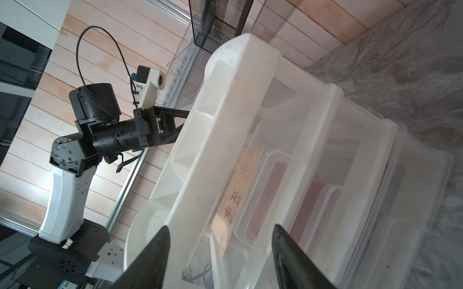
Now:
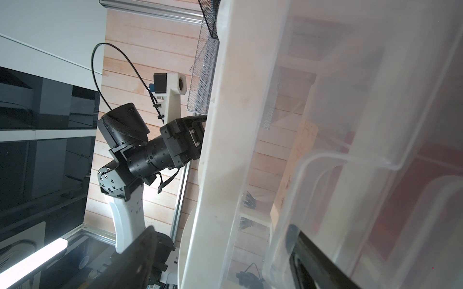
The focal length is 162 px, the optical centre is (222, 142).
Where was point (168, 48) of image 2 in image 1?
[148, 35]
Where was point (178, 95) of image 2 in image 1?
[156, 89]
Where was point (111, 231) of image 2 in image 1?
[24, 215]
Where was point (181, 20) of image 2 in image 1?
[169, 13]
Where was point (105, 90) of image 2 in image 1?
[60, 52]
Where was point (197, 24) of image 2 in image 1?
[183, 24]
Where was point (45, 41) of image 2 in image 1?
out of view
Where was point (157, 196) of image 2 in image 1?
[98, 184]
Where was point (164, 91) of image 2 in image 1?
[144, 81]
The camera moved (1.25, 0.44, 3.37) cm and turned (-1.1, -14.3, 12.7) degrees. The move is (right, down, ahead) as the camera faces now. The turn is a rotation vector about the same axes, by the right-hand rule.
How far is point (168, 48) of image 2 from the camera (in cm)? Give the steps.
In image 1: (148, 35)
Lens distortion: small, but non-square pixels can throw off triangulation
Estimated depth ≈ 68.7 cm
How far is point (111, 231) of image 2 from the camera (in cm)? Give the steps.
In image 1: (24, 215)
Lens distortion: small, but non-square pixels can throw off triangulation
Estimated depth ≈ 81.2 cm
